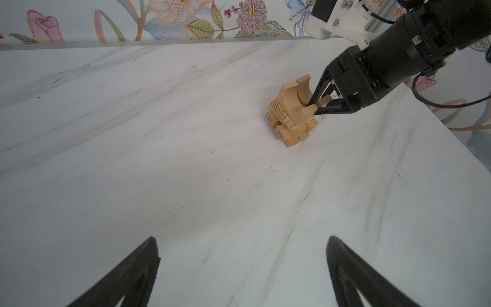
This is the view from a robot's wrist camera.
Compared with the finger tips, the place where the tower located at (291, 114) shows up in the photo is higher.
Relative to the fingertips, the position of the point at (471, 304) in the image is lower.
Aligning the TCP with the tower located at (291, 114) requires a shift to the right.
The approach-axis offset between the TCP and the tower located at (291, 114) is 8.4in.
